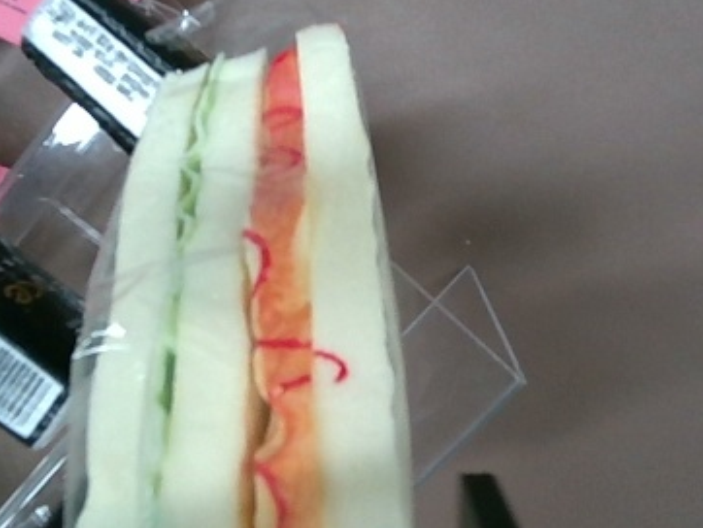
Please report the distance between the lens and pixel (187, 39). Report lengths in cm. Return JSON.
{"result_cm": 20.5}

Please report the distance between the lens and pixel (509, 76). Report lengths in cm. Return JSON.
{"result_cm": 32.2}

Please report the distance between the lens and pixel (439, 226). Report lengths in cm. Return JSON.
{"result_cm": 33.5}

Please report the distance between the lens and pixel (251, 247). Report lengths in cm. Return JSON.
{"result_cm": 13.8}

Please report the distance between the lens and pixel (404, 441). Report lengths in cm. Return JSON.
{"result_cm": 12.0}

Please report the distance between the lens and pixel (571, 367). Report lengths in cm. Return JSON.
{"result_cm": 34.1}

